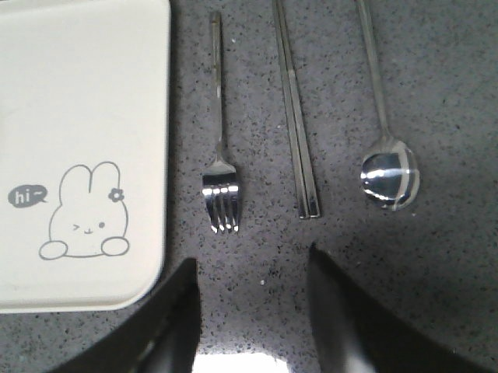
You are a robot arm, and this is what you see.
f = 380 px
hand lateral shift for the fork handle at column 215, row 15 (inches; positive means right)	-1.2
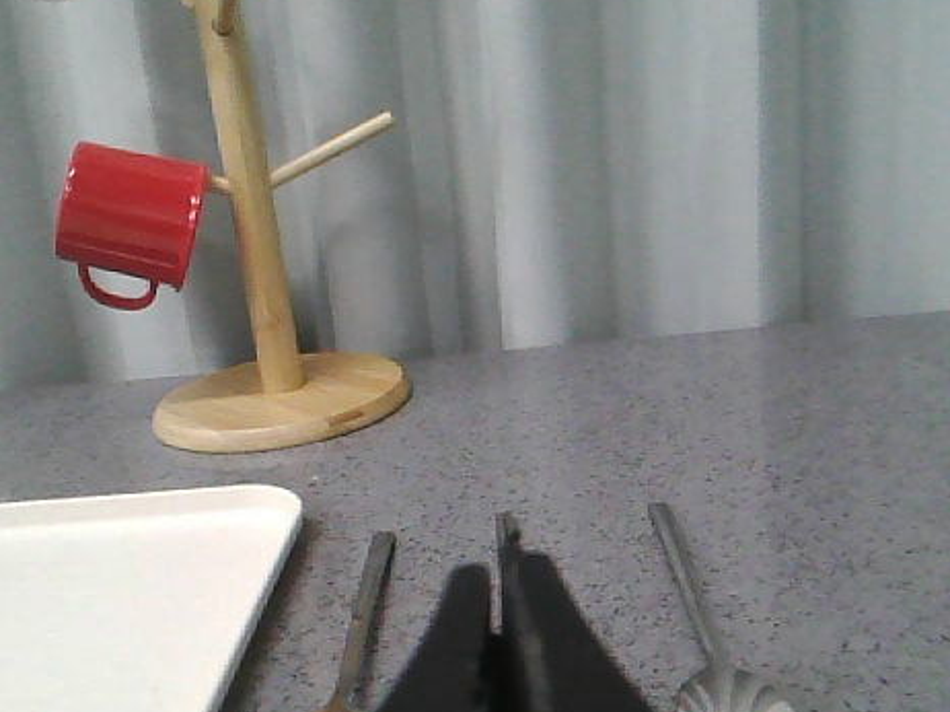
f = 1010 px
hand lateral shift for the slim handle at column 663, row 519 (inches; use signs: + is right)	+2.7
